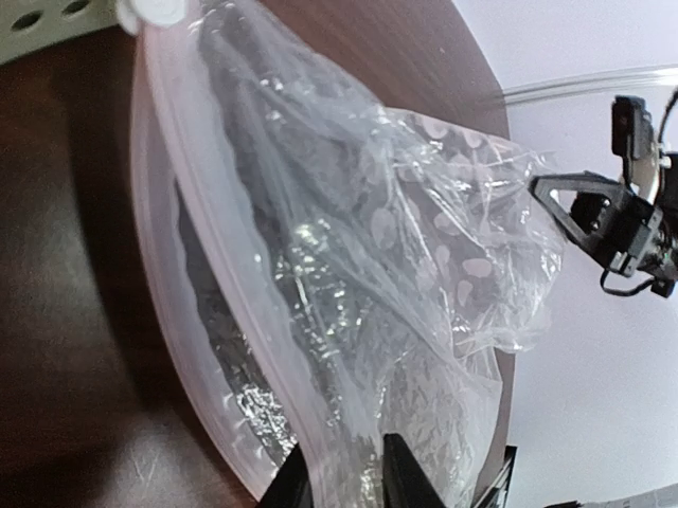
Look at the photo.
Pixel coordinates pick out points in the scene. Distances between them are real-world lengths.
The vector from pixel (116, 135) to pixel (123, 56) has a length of 1.2 inches.
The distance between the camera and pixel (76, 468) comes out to 2.9 inches.
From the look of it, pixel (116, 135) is 3.5 inches from the camera.
